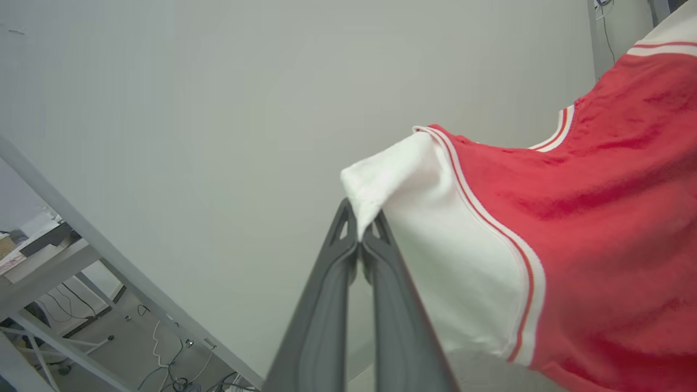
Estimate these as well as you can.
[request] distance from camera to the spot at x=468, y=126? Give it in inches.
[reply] 23.1 in
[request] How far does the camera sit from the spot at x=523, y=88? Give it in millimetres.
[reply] 596 mm
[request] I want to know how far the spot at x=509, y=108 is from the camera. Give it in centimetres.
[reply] 60.4 cm
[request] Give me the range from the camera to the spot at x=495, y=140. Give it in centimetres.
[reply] 61.6 cm
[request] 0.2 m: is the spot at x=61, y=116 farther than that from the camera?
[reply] yes
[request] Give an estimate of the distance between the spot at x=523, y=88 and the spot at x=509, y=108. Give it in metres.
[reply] 0.052 m
